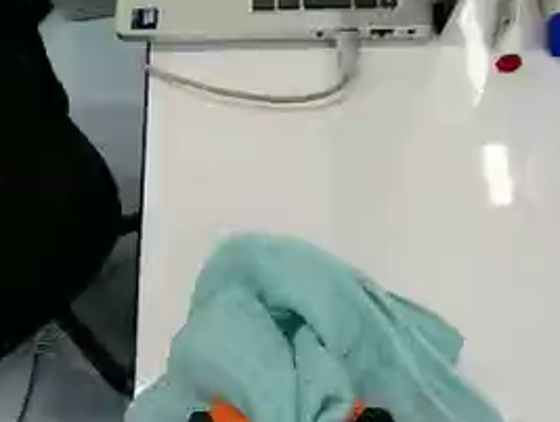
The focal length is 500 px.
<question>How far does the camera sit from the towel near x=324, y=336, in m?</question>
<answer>Around 0.148 m</answer>
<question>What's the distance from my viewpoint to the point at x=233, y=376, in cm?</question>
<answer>Around 13.3 cm</answer>
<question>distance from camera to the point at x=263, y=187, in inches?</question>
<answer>Around 12.5 in</answer>
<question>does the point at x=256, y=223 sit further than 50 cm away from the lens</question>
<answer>No</answer>
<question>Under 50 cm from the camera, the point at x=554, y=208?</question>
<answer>Yes</answer>
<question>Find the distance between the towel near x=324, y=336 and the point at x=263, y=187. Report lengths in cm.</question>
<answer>Around 18.0 cm</answer>
